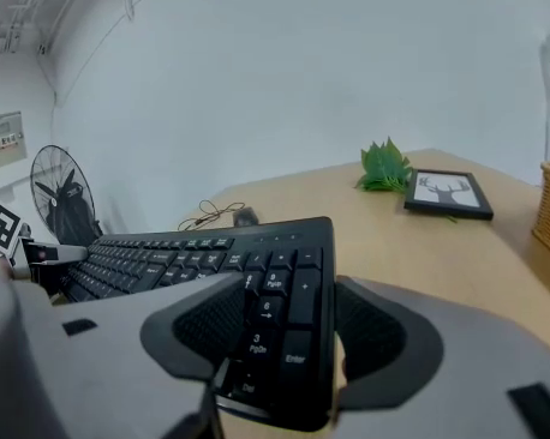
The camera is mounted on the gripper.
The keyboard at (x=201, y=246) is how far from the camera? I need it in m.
0.153m.

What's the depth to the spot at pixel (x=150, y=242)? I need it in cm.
16.8cm.

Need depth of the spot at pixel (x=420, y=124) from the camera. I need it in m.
0.527m.

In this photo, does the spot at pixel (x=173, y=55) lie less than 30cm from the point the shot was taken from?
Nope.

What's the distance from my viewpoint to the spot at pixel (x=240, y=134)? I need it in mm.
748mm.

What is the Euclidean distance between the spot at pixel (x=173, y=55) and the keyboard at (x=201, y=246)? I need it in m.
1.046m.

